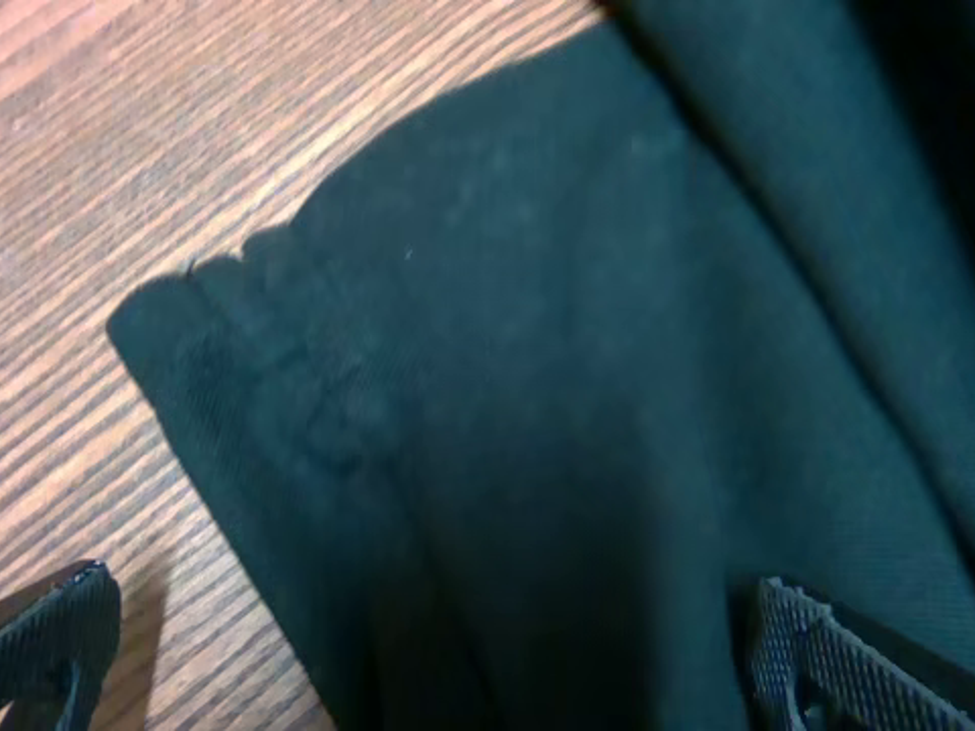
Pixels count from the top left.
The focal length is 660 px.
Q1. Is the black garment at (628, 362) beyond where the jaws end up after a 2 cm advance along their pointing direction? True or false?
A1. True.

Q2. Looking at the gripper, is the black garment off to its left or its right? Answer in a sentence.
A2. For the black garment, it's right.

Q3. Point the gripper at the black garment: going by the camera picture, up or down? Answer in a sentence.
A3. Move up in the image.

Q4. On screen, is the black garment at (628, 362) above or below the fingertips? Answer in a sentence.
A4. In the picture, the black garment at (628, 362) is above the fingertips.

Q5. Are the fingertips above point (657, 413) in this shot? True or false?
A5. False.

